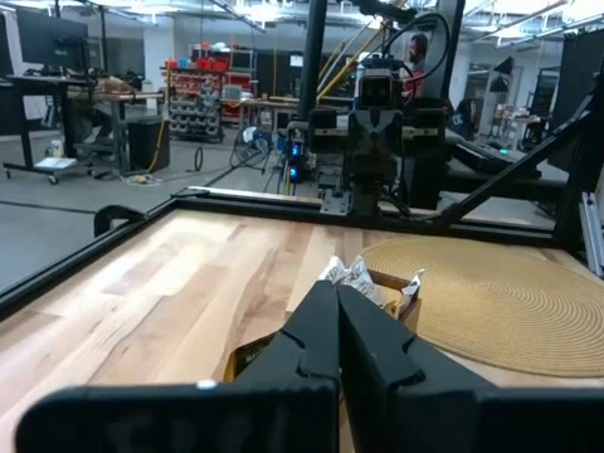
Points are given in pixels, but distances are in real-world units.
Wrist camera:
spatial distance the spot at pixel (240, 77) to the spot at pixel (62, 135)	1.72 meters
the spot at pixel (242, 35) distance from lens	4.13 meters
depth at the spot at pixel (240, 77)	4.08 meters
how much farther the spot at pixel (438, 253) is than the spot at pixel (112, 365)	0.26 meters
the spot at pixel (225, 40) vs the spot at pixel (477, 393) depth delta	4.12 meters
